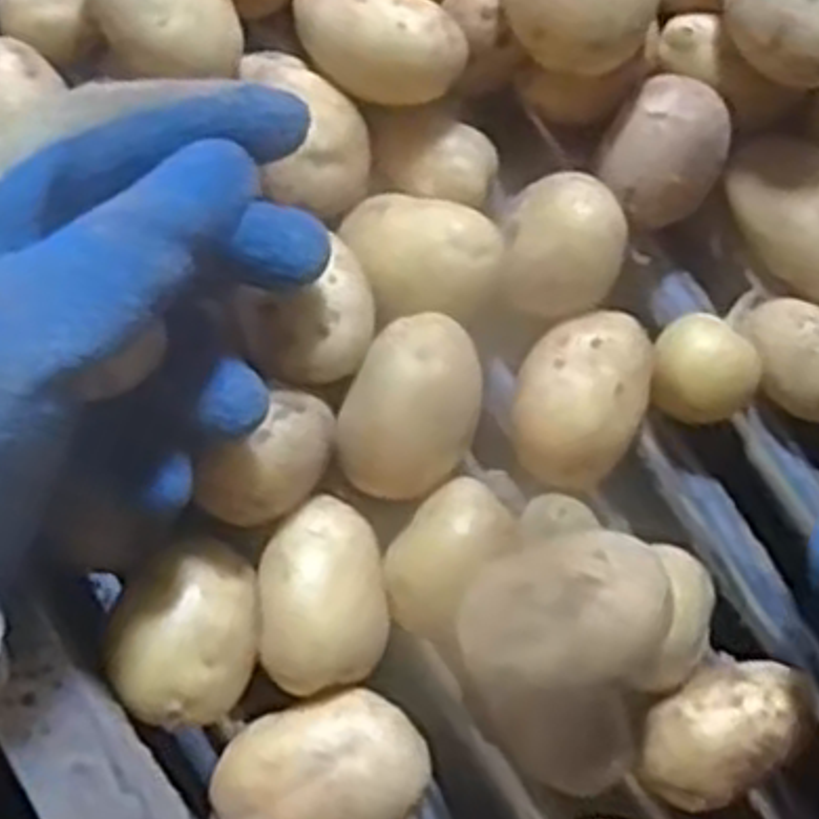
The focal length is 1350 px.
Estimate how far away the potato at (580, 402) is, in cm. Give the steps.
Endpoints: (584, 315), (583, 494)
True size ≈ 5.4 cm
Size in the image = √((584 - 583)² + (494 - 315)²) = 179 px
Distance from the camera = focal length · true size / size in the image = 1350 · 5.4 / 179 = 40.7 cm
